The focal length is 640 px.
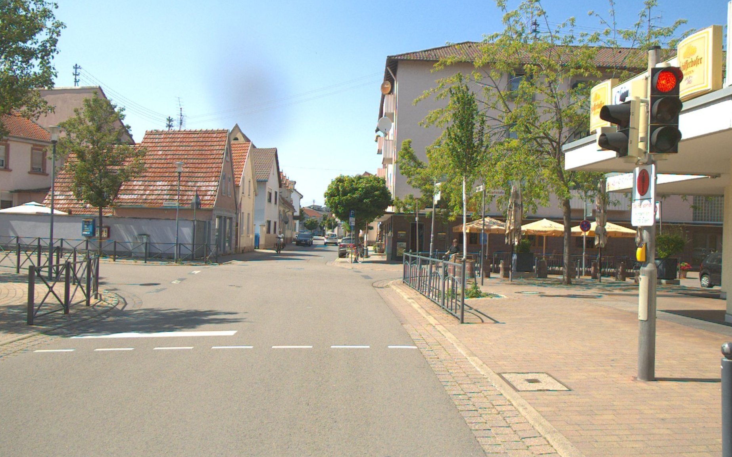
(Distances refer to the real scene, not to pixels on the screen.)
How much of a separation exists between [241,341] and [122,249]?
27.8 m

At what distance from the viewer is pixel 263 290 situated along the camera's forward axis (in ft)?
57.8

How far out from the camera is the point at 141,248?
110 feet

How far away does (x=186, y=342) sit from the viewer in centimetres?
875

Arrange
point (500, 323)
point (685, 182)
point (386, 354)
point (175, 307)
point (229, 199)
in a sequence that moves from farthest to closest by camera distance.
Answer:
point (229, 199)
point (685, 182)
point (175, 307)
point (500, 323)
point (386, 354)

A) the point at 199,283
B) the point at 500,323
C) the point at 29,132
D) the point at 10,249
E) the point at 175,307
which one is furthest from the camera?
the point at 29,132

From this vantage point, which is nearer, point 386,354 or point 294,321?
point 386,354

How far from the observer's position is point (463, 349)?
27.1ft

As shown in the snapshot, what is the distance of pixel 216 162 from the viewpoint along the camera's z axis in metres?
39.4

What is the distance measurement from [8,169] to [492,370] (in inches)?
1809

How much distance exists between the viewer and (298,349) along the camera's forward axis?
26.7 feet

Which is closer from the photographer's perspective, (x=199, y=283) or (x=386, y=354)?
(x=386, y=354)

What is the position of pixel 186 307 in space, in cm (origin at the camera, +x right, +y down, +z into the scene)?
(-384, 161, 1370)

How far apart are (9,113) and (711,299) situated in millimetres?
15523

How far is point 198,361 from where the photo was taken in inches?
289

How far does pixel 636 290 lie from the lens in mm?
17545

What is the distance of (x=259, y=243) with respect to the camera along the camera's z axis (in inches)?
2218

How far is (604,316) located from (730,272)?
2125 millimetres

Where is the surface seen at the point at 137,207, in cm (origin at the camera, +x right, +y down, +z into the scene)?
(-1351, -118, 3795)

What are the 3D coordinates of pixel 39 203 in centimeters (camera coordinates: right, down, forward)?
(-2273, -167, 4461)

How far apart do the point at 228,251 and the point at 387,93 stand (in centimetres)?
1416

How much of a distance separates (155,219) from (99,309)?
21463mm

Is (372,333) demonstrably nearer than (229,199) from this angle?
Yes
